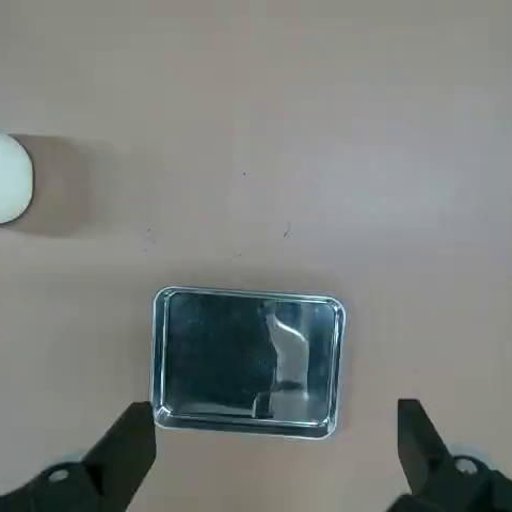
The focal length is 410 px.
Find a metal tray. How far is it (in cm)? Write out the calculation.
Pixel: (248, 360)
Edges: (152, 355), (338, 368)
Span in pixels = √((338 − 152)² + (368 − 355)²) = 186 px
Actual span ≈ 26.3 cm
Depth = focal length × actual span / span in pixels = 410 × 26.3 / 186 = 58.0 cm
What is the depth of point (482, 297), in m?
0.578
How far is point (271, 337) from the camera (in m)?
0.578
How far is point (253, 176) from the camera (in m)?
0.571
